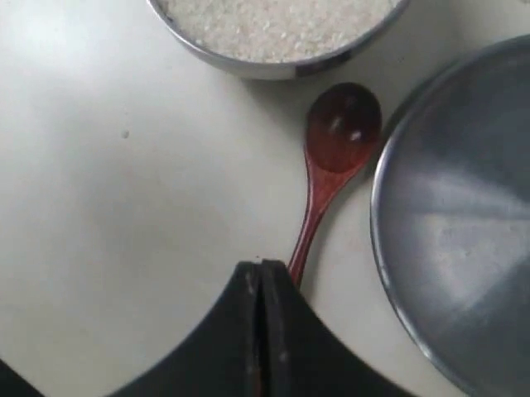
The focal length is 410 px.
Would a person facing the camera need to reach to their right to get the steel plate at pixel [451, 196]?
no
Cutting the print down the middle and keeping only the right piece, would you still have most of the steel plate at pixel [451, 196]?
yes
